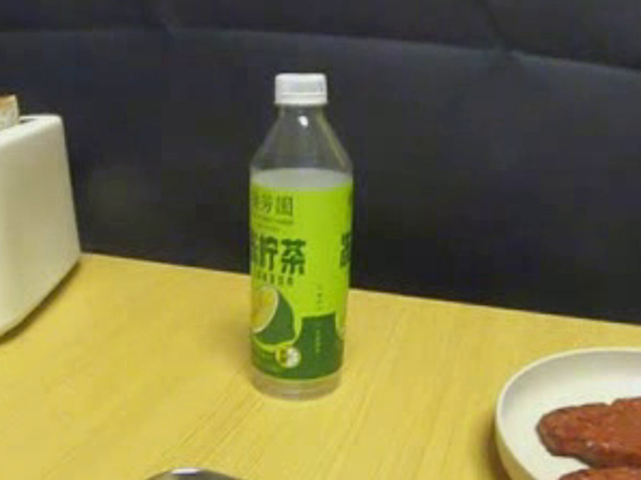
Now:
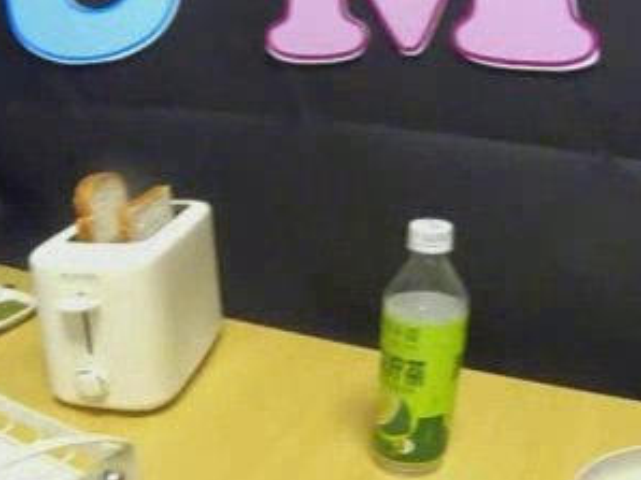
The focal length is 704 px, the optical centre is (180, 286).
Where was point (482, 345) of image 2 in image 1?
[374, 255]
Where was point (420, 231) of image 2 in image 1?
[288, 84]
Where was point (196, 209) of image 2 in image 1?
[46, 121]
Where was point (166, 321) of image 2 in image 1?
[3, 232]
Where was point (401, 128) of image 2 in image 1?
[274, 32]
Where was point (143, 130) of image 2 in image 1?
out of view
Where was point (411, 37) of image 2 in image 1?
out of view
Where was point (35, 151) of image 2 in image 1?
out of view
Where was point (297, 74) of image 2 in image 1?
out of view
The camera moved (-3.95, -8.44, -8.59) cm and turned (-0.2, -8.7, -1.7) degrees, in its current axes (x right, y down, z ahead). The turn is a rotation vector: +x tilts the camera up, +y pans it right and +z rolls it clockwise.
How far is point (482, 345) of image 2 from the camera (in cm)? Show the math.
Same point in image 1: (374, 255)
Lens distortion: too large to triangulate
Depth ≈ 72.7 cm
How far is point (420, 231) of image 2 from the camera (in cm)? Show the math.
Same point in image 1: (288, 84)
Lens distortion: too large to triangulate
Depth ≈ 44.9 cm
